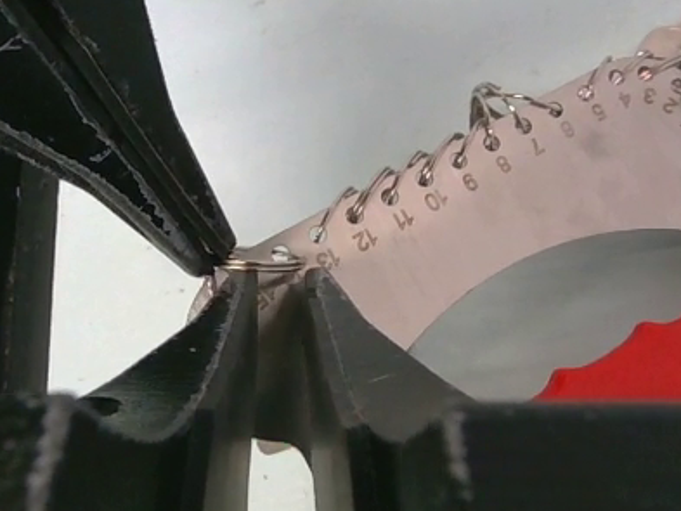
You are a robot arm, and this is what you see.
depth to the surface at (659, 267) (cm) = 19.0
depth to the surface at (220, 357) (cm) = 9.3
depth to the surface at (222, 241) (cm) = 13.8
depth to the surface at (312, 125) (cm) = 24.0
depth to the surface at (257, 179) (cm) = 24.1
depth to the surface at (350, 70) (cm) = 24.2
